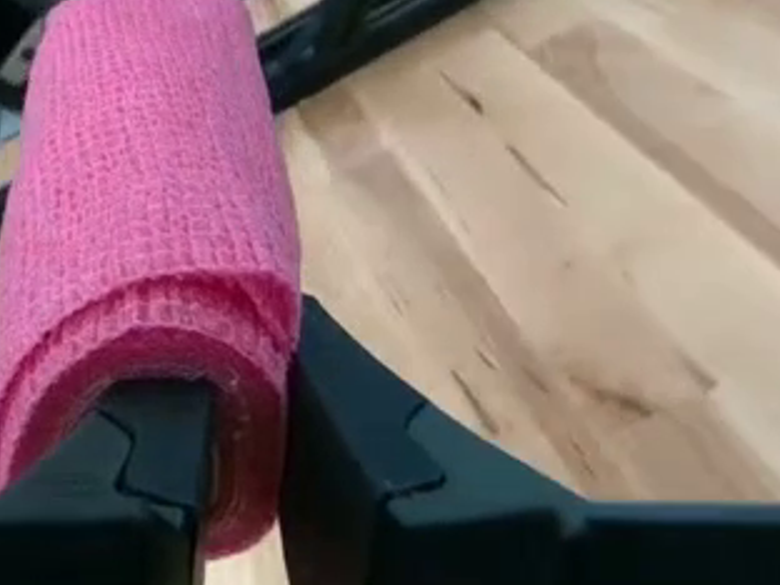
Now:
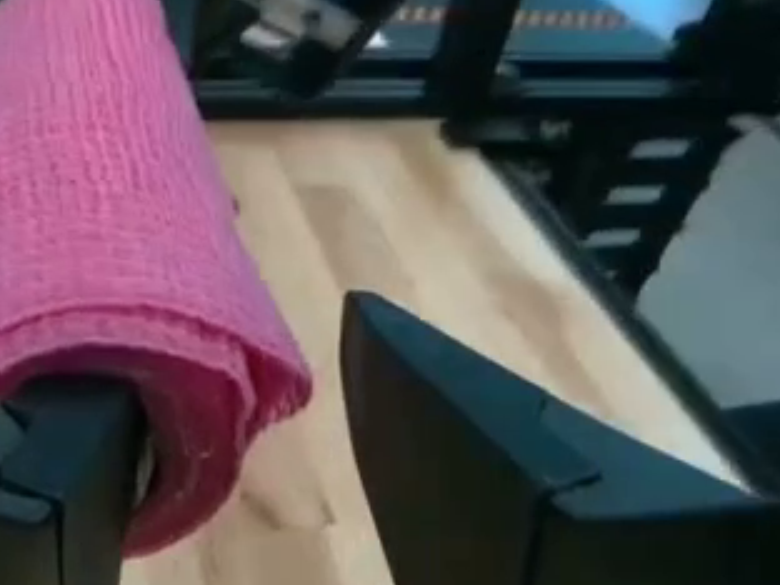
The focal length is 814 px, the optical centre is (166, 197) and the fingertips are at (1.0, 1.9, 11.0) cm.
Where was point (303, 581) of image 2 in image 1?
[702, 458]
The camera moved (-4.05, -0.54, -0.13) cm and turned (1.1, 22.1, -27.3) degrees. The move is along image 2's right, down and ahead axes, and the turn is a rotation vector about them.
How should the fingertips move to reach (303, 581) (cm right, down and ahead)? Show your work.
Same point in image 1: (702, 458)
Lens distortion: small
Without the rotation = (702, 458) rotated by (-1.1, -22.1, 27.3) degrees = (188, 566)
Disparity in x = 188 − 303 = -115 px
Pixels from centre = 188 − 166 = 22 px
Depth = (focal length × move right − pixels from centre × move ahead) / disparity = (814 × (-4.05) − 22 × (-0.13)) / (-115) = (-3296.7 − (-2.86)) / (-115) = -3293.84 / (-115) = 28.6 cm
Right of the camera = (x − centre x) × depth / focal length = (303 − 166) × 28.6 / 814 = 4.8 cm
Down from the camera = (y − centre y) × depth / focal length = (581 − 197) × 28.6 / 814 = 13.5 cm
From the fingertips = (right, down, depth) − fingertips = (4.8, 13.5, 28.6) − (1.0, 1.9, 11.0) = (3.8, 11.6, 17.6) cm
Would the fingertips close on that exact spot? no
